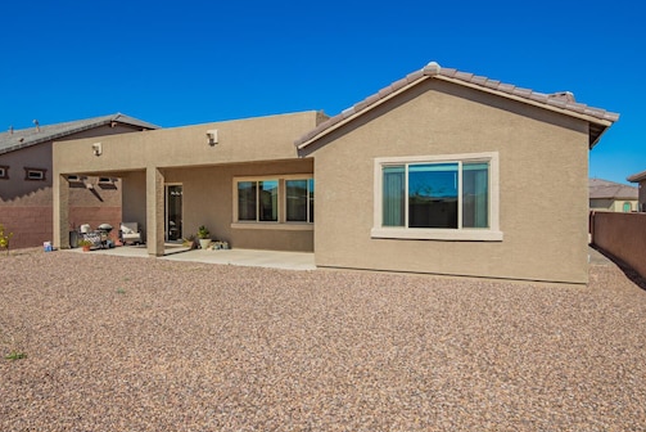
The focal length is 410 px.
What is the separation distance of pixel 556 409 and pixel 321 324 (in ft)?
11.3

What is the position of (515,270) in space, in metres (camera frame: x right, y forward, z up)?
(4.36, 9.63, -1.23)

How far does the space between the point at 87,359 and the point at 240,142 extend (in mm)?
8984

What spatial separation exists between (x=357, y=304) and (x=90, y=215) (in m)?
17.5

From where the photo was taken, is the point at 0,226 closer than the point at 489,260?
No

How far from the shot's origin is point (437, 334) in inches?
239

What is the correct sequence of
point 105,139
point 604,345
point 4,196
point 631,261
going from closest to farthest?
point 604,345, point 631,261, point 105,139, point 4,196

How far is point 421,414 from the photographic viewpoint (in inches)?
147

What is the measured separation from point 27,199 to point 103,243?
671 cm

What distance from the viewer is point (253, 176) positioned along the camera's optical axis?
15.6 meters

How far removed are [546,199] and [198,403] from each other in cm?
840

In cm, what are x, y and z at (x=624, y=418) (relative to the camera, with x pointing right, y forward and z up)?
(260, 372, -174)

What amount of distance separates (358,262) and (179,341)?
20.2ft

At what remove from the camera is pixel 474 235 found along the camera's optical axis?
9.83 m

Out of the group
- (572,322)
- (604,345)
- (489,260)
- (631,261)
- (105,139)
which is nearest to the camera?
(604,345)

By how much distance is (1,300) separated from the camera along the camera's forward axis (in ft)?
26.8

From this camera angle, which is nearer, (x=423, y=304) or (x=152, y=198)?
(x=423, y=304)

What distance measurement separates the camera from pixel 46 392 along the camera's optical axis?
403cm

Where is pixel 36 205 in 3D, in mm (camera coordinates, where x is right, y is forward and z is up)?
(-14953, 20962, 573)

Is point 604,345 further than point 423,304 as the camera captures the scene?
No

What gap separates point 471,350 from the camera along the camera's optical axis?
5442mm

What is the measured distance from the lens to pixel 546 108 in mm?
9202

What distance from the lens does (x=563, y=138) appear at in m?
9.18
